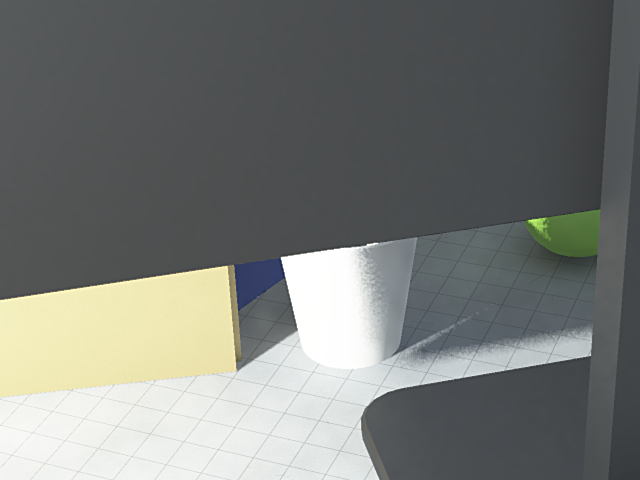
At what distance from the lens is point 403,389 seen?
691 mm

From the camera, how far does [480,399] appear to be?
0.681m

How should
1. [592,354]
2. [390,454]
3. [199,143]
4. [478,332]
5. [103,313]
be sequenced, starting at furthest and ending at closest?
[478,332] > [103,313] > [390,454] > [592,354] > [199,143]

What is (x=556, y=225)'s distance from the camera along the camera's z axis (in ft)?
2.561

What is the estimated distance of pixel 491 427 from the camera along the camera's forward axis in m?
0.662

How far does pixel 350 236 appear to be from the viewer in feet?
1.774

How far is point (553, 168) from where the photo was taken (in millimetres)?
546

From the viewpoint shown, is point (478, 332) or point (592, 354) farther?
point (478, 332)

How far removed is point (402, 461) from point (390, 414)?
1.38 inches

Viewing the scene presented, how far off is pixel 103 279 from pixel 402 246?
20.4 cm

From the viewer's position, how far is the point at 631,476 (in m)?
0.597

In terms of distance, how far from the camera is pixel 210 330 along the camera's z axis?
0.712 meters

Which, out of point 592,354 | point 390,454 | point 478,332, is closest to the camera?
point 592,354

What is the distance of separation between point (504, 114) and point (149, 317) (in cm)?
24.5

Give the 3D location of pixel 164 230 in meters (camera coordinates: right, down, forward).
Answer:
(-0.056, -0.003, 0.522)

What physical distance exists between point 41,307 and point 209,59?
0.241 meters

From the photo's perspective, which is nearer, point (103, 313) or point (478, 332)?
point (103, 313)

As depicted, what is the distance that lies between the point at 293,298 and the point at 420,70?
0.229 meters

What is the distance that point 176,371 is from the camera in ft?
2.367

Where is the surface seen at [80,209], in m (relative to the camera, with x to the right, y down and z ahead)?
(-0.085, -0.011, 0.510)

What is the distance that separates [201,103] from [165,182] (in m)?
0.033

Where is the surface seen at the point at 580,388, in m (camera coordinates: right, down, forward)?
(0.124, 0.071, 0.686)
